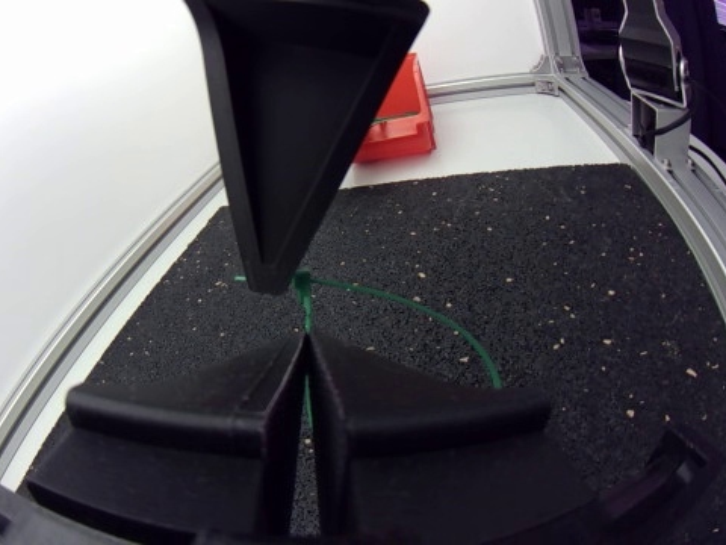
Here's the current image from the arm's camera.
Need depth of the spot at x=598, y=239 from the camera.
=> About 247 mm.
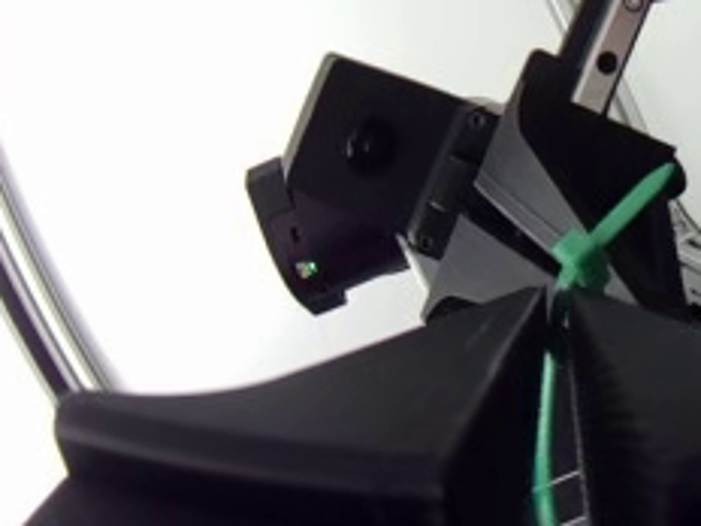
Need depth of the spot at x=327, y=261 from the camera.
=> About 285 mm.
